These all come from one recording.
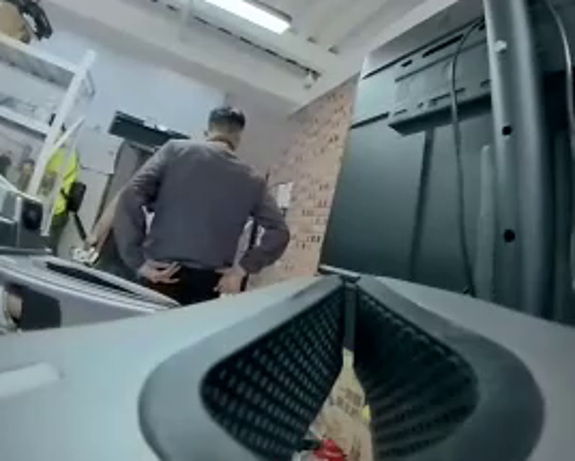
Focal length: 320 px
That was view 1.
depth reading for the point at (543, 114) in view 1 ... 20.5 cm.
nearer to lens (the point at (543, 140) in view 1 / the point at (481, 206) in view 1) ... The point at (543, 140) in view 1.
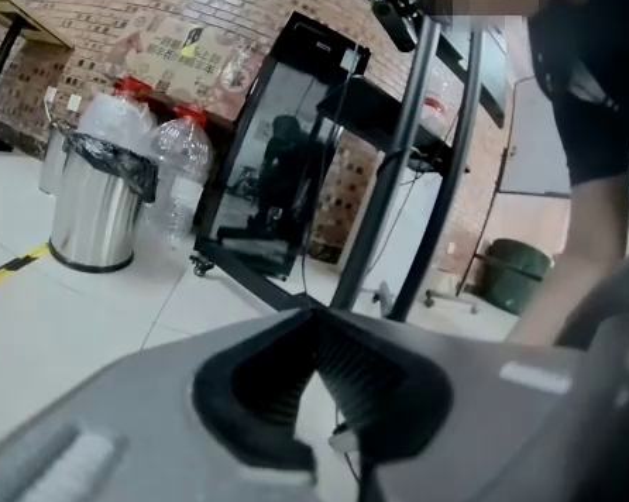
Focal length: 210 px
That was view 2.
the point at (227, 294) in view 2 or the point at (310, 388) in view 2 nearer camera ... The point at (310, 388) in view 2.
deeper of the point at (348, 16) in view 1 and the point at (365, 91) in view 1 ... The point at (348, 16) in view 1.
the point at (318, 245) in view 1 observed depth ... 210.6 cm.
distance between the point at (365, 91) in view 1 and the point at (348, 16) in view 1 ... 182.2 cm.
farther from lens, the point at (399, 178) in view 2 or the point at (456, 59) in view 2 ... The point at (456, 59) in view 2.
